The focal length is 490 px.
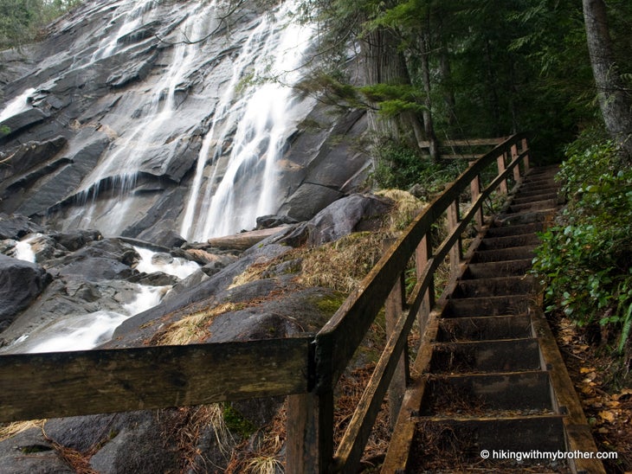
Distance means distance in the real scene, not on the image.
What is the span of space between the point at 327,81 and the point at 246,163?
11245mm

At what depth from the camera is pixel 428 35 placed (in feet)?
37.3

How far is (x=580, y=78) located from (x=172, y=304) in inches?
367

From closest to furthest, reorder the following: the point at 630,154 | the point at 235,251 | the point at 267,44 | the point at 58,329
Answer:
the point at 630,154 → the point at 58,329 → the point at 235,251 → the point at 267,44

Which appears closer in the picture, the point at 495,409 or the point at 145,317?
the point at 495,409

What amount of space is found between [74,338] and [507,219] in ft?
27.2

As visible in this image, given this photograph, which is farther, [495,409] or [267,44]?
[267,44]

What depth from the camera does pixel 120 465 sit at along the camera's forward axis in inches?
128

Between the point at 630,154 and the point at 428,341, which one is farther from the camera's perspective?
the point at 630,154

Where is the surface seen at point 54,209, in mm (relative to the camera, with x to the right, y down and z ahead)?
(-12965, -1350, 24297)

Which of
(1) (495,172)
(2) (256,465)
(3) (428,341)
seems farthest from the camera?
(1) (495,172)

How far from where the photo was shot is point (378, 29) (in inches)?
468

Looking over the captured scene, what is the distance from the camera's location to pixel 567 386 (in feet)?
10.1

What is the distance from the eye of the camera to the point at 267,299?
547 centimetres

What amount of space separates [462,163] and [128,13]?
3499cm

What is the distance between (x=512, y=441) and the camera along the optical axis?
2.88m

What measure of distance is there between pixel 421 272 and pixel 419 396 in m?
1.30

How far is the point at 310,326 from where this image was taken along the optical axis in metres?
4.42

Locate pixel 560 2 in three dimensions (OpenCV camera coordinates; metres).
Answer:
(6.00, -5.76, 12.03)

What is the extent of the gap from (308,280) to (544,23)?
34.0 feet

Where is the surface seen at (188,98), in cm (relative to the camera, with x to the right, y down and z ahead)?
(-712, -775, 2738)

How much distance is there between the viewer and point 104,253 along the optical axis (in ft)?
50.9

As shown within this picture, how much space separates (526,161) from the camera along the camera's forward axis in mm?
13180
